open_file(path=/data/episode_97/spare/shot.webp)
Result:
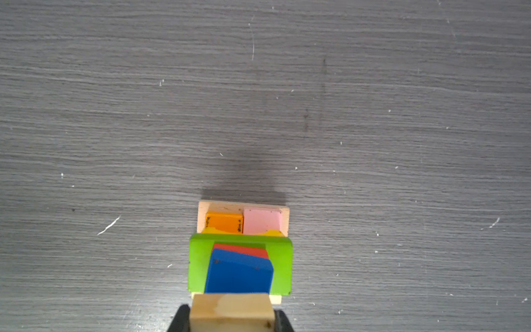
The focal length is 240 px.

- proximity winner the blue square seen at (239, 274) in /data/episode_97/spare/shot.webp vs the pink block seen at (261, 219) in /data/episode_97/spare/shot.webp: the blue square
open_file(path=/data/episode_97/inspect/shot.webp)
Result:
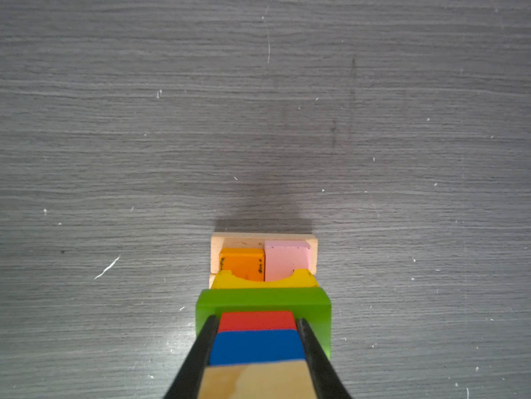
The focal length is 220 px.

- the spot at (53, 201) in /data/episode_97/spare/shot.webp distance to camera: 18.7 centimetres
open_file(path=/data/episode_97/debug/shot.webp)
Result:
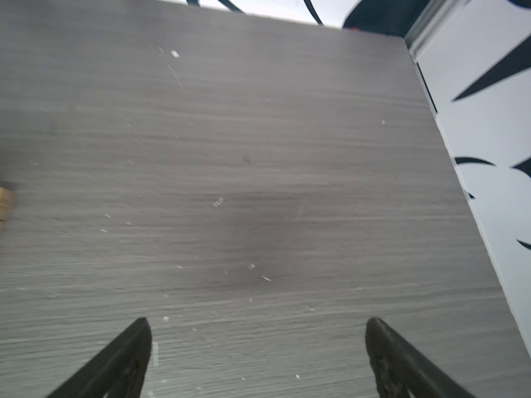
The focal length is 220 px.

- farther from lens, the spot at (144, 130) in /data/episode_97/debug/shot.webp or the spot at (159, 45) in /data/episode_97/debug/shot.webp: the spot at (159, 45) in /data/episode_97/debug/shot.webp
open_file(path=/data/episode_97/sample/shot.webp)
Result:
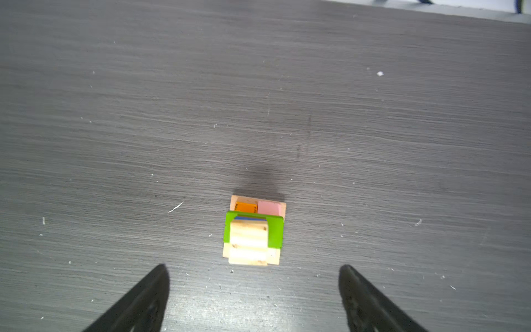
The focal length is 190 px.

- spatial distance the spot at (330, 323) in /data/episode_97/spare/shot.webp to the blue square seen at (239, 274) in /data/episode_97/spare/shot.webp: 15.6 centimetres
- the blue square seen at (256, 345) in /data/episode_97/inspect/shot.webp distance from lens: 7.5 centimetres
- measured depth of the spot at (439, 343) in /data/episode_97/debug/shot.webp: 22.9 centimetres
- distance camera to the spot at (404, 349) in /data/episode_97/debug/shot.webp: 7.3 centimetres
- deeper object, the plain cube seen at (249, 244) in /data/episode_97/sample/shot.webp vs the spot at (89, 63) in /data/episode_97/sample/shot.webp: the spot at (89, 63) in /data/episode_97/sample/shot.webp
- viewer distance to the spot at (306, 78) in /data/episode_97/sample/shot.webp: 28.6 centimetres
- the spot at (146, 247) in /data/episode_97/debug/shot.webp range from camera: 21.0 centimetres
